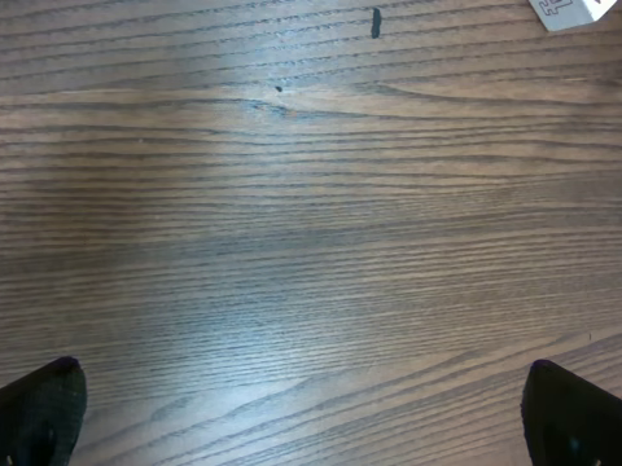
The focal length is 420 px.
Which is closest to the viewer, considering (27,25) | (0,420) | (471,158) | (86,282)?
(0,420)

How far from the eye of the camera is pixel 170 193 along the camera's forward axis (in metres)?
0.20

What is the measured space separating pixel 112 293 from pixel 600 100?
0.29m

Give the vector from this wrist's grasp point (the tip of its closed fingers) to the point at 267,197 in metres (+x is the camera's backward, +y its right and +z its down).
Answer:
(-0.119, -0.018, -0.052)

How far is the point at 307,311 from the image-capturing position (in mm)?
237

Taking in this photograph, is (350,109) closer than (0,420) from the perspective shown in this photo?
No

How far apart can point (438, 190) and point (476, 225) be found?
0.03 metres

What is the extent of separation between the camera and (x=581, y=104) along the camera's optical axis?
0.798 ft

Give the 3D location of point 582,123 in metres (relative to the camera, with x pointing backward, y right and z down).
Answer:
(-0.247, 0.157, -0.064)

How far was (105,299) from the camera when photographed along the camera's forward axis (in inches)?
8.18

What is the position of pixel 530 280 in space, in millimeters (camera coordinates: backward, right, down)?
(-269, 139, 30)

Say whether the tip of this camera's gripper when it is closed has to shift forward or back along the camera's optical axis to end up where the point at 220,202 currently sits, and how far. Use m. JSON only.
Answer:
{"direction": "forward", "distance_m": 0.114}

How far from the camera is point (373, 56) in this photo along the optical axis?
208 mm

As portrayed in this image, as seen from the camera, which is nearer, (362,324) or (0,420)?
(0,420)

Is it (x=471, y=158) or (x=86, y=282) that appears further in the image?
(x=471, y=158)

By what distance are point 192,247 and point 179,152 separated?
0.05 metres

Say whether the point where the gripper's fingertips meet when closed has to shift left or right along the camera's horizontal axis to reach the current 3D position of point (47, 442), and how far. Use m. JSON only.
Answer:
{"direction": "left", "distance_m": 0.048}

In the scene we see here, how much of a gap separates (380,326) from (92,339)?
15.8cm

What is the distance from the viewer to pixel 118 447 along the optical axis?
232 millimetres

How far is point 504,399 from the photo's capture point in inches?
11.51

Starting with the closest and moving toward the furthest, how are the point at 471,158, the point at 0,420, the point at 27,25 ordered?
the point at 0,420
the point at 27,25
the point at 471,158

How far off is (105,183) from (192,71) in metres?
0.07

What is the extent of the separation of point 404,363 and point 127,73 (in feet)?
0.73

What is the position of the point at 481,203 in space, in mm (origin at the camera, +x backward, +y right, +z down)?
(-245, 98, -17)

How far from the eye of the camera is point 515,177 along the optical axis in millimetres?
246

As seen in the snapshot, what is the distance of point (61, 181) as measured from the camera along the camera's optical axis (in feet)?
0.62

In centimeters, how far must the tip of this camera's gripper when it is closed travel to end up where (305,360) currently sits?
15.6
